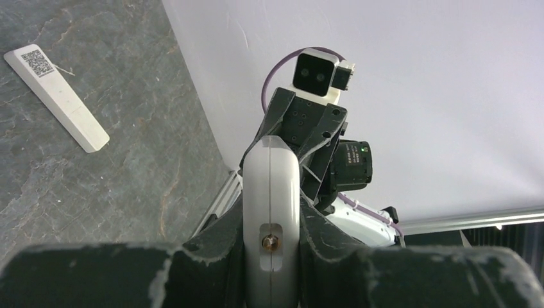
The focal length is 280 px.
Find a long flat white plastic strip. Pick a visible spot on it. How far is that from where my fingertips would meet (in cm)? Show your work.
Where the fingertips would meet: at (272, 189), depth ≈ 14.9 cm
Long flat white plastic strip: at (54, 96), depth ≈ 35.3 cm
Ahead = object depth - fingertip depth = 35.3 - 14.9 = 20.4 cm
Right of the fingertips ≈ -28.3 cm
Down from the fingertips ≈ -9.3 cm
Total distance = √(ahead² + right² + down²) = √(20.4² + (-28.3)² + (-9.3)²) = 36.1 cm
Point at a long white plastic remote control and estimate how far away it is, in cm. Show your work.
Pixel: (271, 186)
Edges: (243, 221), (299, 221)
Apparent size = 299 - 243 = 56 px
True size ≈ 1.7 cm
Distance = focal length · true size / apparent size = 280 · 1.7 / 56 = 8.5 cm
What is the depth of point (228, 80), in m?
0.767
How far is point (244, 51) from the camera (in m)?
0.728
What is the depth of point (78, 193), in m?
0.382
